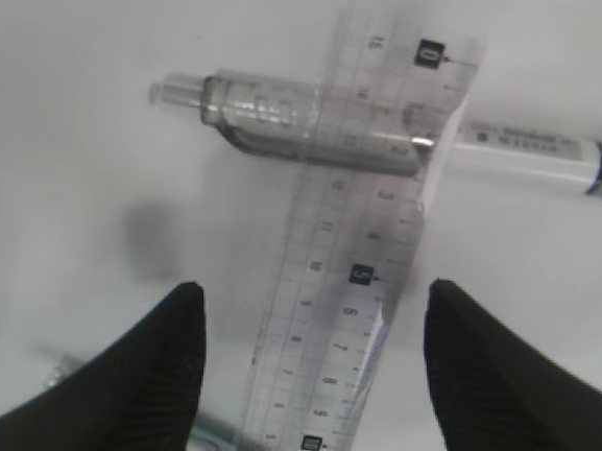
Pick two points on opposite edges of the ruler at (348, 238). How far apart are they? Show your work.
Actual size ≈ 3.1 cm
Endpoints: (289, 221), (412, 258)
Apparent size = sqrt((412 - 289)^2 + (258 - 221)^2) = 128 px
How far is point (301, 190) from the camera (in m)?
0.120
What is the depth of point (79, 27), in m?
0.110
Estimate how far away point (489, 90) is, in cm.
11.1
